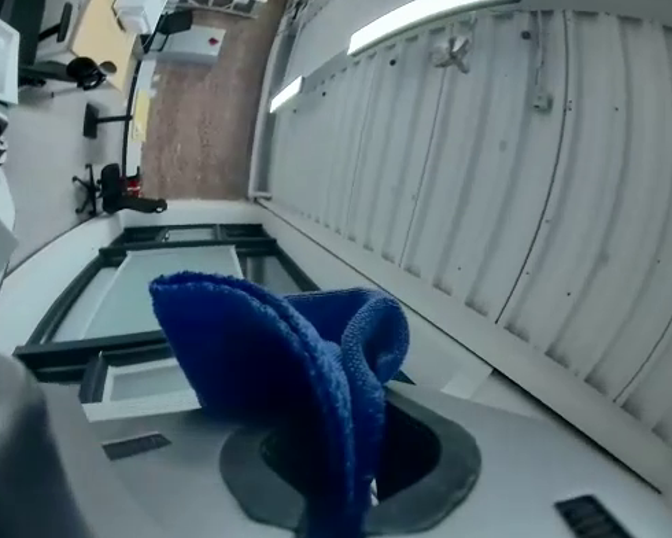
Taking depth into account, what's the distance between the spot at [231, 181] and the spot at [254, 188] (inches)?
Just about 20.4 inches.
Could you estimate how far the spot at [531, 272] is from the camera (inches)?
Close to 28.5 inches.
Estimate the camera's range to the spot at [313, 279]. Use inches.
It's 79.9 inches away.
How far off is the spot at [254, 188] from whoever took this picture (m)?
Roughly 4.313 meters from the viewpoint.
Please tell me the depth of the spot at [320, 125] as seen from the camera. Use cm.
I'd say 233.5 centimeters.
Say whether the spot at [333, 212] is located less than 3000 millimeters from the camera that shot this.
yes
